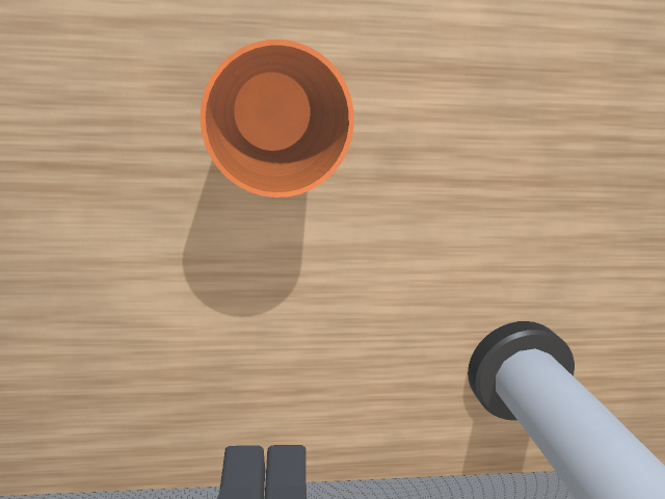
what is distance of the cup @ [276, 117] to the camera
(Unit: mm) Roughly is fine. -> Approx. 385 mm
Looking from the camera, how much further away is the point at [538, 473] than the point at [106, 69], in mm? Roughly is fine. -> Approx. 1306 mm
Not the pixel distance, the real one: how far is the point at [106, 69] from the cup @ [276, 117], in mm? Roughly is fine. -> Approx. 122 mm
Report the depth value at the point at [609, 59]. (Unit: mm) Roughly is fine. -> Approx. 412 mm
